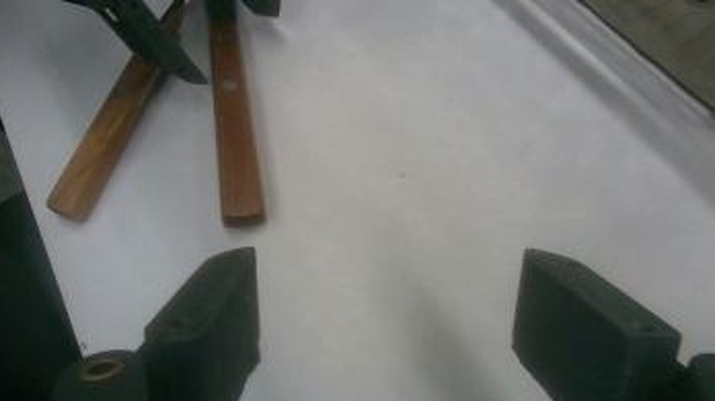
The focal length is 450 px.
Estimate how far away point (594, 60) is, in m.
0.17
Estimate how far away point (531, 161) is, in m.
0.17
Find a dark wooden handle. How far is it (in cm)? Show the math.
Position in the image: (243, 208)
Edges: (216, 125), (251, 122)
Size in pixels = √((251 - 216)² + (125 - 122)²) = 35 px
Real size ≈ 1.4 cm
Distance from the camera = focal length × real size / size in pixels = 450 × 1.4 / 35 = 18.0 cm
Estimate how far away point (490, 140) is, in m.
0.17
